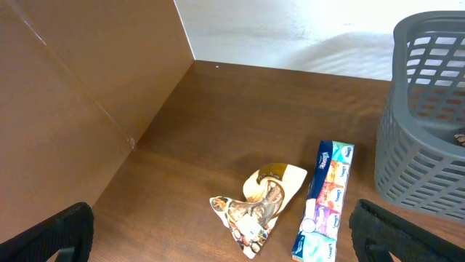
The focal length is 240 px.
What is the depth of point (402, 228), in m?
0.071
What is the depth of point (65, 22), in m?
0.470
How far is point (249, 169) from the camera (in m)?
0.602
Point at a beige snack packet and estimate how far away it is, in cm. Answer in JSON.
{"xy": [272, 185], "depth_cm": 51.8}
